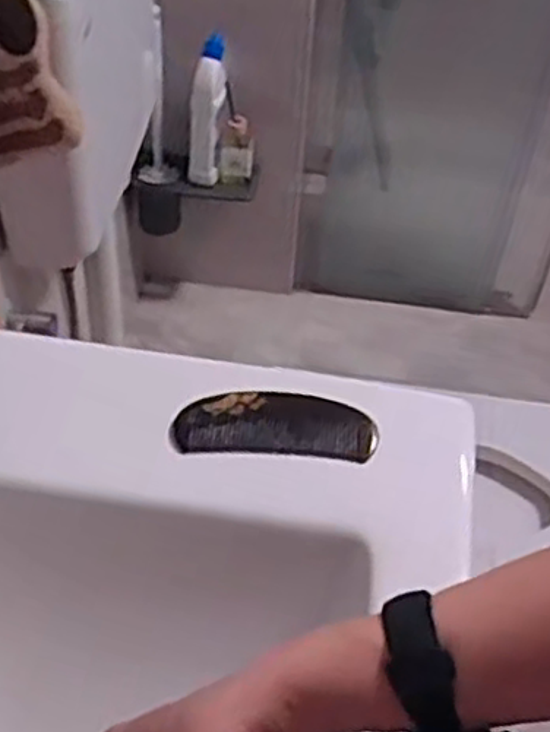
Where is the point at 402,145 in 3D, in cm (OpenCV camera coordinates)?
(29.4, -50.5, 222.1)

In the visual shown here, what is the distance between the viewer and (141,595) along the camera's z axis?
65.3 centimetres

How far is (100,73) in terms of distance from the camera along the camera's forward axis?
143.2 cm

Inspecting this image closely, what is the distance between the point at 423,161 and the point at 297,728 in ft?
6.493

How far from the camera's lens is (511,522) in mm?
1622

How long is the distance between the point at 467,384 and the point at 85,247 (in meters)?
0.890

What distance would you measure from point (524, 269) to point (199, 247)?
25.87 inches

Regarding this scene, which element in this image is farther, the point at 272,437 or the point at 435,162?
the point at 435,162

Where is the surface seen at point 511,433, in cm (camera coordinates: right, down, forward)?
(42.7, 12.3, 171.6)

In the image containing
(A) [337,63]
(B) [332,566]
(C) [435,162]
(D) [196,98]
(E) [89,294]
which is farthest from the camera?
(C) [435,162]

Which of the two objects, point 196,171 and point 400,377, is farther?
point 400,377

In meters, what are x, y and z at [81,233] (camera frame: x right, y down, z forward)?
(-0.232, -0.158, 1.153)

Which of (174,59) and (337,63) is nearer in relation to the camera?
(174,59)

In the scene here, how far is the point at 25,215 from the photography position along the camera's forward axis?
3.669 feet

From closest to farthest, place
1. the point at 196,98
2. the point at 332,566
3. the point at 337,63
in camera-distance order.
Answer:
the point at 332,566, the point at 196,98, the point at 337,63

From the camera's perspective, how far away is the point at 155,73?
1.510m

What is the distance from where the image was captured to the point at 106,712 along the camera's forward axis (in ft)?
2.153

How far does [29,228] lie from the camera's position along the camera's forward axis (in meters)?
1.131

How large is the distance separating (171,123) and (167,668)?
115.6 centimetres

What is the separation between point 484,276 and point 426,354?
8.48 inches

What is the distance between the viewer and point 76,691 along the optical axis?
25.95 inches

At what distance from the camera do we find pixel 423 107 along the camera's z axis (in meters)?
2.247

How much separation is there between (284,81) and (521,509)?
2.684 feet
